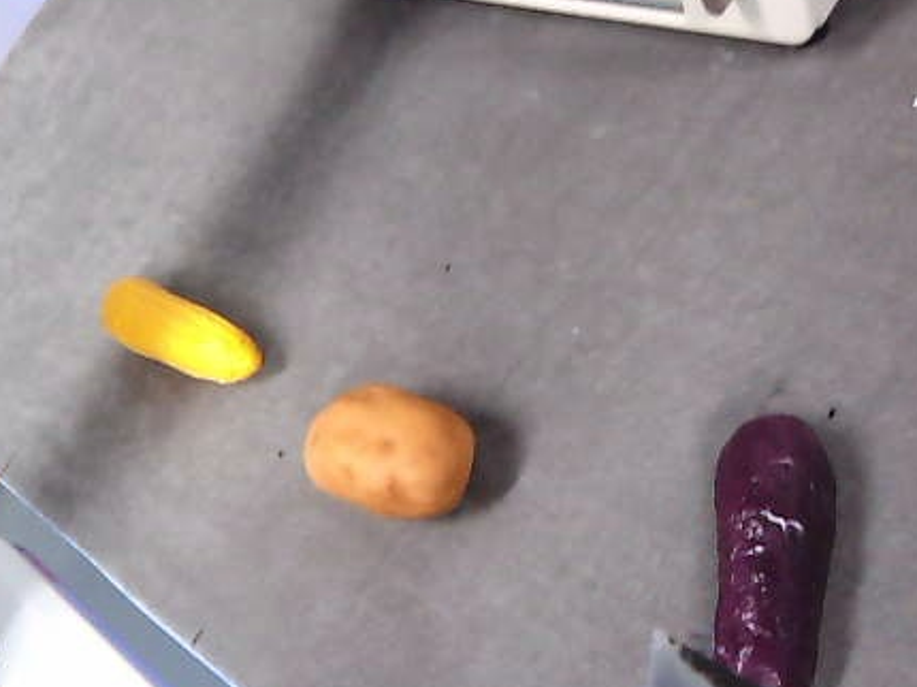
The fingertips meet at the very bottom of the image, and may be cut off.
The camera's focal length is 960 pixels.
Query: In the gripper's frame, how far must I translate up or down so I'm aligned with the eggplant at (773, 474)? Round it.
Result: down by 6 cm
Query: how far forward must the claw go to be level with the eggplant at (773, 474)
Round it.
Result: 23 cm
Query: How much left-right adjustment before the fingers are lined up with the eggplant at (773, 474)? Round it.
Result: right by 17 cm
